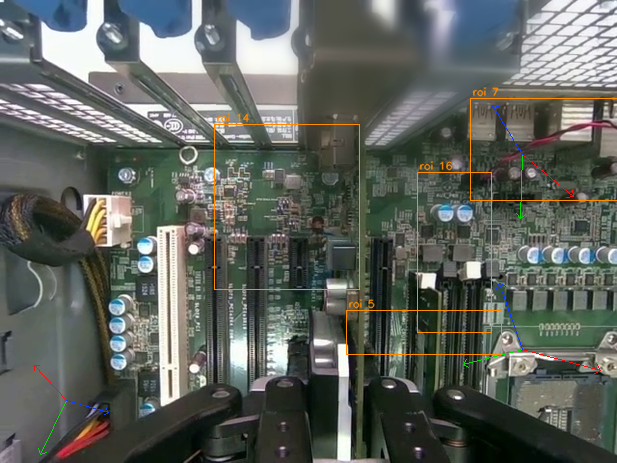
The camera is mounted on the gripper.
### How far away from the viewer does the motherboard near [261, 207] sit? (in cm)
18.9 centimetres

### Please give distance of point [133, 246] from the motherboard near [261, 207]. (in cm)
6.6 centimetres

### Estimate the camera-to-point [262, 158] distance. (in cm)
18.7 centimetres

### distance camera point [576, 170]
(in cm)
19.1 centimetres

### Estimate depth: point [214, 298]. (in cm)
18.9 centimetres

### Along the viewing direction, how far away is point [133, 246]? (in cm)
18.7 centimetres

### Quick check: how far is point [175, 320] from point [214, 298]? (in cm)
2.1 centimetres

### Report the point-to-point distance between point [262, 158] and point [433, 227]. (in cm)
9.2 centimetres

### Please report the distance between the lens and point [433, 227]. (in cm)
19.1 centimetres

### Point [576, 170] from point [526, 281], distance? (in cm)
6.2 centimetres

